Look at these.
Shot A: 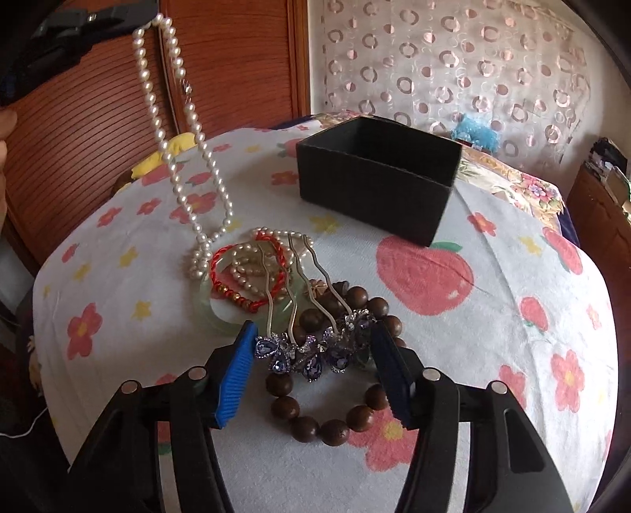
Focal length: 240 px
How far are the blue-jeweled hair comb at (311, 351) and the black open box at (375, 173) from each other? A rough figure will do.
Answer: Looks like 5 inches.
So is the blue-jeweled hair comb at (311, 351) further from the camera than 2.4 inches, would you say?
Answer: Yes.
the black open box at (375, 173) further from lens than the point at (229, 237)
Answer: No.
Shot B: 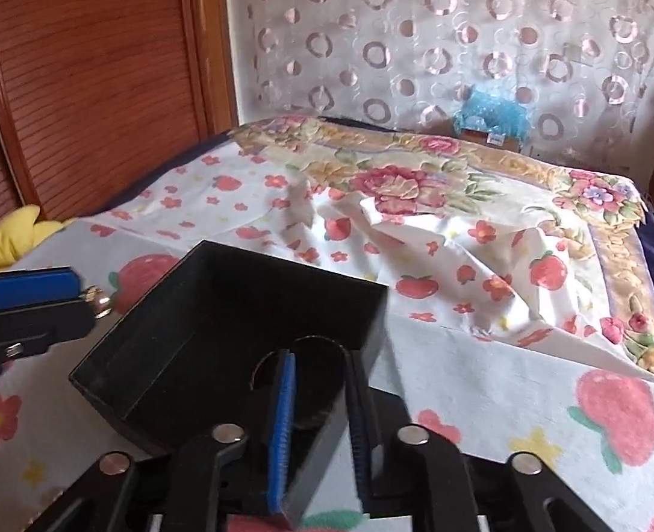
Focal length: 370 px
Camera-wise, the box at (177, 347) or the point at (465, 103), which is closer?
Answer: The box at (177, 347) is closest.
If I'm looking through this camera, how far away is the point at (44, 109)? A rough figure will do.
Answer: About 25 inches from the camera.
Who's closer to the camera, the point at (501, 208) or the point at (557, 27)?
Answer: Going with the point at (501, 208).
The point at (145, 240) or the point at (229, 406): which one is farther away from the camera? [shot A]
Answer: The point at (145, 240) is the more distant one.
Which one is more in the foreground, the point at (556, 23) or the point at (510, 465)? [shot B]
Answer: Going with the point at (510, 465).
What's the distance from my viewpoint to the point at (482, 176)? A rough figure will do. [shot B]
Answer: It's 41 inches away.
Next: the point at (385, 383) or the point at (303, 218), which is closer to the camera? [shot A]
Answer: The point at (385, 383) is closer.
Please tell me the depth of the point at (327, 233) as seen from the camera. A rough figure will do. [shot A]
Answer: It's 8 inches away.
